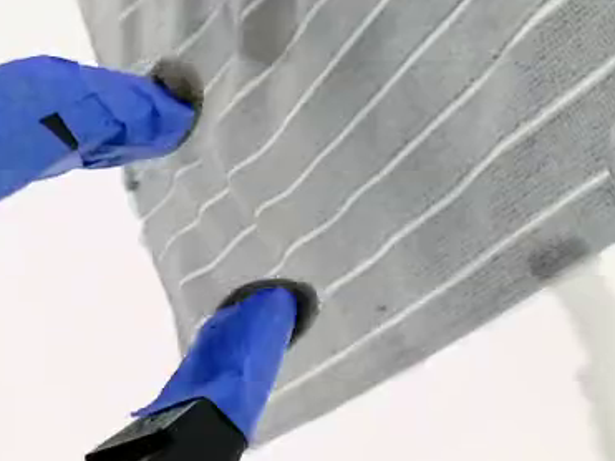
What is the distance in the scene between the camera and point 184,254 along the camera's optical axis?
372 mm

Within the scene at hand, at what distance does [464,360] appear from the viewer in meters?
0.25

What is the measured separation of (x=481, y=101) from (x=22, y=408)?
41.0cm

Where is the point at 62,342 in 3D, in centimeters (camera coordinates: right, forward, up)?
(-15.2, 47.7, -7.0)

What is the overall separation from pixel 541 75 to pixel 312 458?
17.7cm

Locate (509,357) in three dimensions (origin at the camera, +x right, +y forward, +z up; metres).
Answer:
(0.064, 0.234, -0.040)

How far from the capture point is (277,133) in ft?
1.06

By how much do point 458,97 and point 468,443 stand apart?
4.53 inches

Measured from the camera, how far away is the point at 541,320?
0.23 meters

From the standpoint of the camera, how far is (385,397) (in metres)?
0.28

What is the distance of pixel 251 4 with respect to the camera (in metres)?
0.35

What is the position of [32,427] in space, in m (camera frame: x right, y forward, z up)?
(-0.181, 0.508, -0.130)

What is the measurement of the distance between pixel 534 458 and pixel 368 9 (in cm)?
17.1

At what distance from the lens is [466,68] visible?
249 mm

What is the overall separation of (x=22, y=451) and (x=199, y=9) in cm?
32.3

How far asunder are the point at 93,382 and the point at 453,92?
0.949ft

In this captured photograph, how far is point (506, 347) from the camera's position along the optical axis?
0.771 ft

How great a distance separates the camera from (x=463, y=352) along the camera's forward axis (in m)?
0.25
